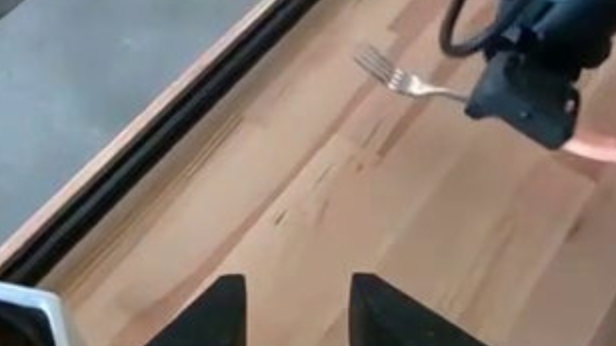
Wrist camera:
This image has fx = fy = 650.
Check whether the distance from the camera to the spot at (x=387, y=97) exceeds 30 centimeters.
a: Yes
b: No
a
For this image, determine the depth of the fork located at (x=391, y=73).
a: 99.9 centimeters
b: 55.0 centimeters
b
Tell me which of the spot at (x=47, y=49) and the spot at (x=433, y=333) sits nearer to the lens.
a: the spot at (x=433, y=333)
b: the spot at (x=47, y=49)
a
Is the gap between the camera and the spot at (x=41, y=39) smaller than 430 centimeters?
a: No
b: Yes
b
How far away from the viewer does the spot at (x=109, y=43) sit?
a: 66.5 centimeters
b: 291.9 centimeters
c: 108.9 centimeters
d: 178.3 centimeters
d
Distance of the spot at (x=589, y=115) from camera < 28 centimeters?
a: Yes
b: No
b
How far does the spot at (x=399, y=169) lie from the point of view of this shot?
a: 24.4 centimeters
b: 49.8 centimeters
b
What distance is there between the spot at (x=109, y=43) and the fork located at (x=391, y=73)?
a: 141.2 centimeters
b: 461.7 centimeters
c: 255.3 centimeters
a
